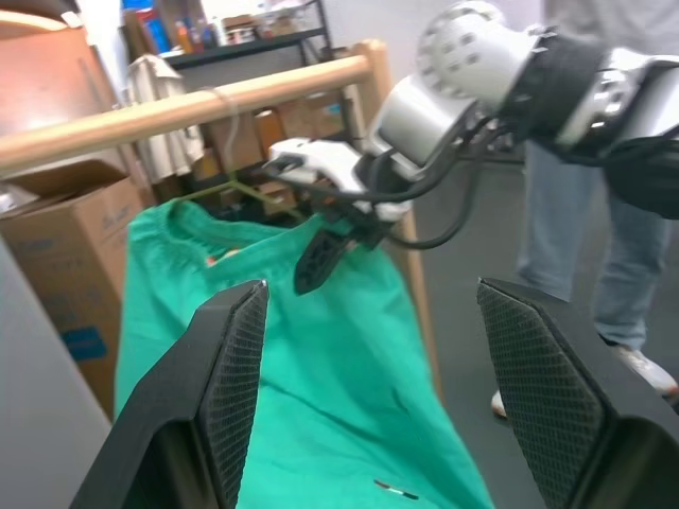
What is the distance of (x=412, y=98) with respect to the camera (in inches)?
11.58

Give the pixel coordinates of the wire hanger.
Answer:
(242, 190)

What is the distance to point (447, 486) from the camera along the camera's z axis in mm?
346

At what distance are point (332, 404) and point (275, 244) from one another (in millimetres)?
152

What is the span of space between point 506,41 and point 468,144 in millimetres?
72

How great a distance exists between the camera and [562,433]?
0.070 m

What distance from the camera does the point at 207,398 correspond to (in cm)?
6.4

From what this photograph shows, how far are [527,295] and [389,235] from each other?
0.240 metres

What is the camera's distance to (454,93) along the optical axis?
287 millimetres

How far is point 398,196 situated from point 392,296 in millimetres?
103

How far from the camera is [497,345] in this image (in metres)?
0.100

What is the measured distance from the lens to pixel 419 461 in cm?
35.4

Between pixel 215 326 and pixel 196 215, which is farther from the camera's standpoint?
pixel 196 215

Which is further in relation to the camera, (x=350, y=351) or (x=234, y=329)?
(x=350, y=351)

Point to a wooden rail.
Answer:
[202, 109]

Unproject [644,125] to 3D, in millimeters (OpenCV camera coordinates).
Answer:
(188, -81, 256)

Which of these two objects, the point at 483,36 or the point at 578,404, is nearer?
the point at 578,404

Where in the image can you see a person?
(554, 228)

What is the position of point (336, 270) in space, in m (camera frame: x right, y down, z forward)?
(-0.004, 0.013, 0.359)

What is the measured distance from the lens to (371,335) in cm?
35.3
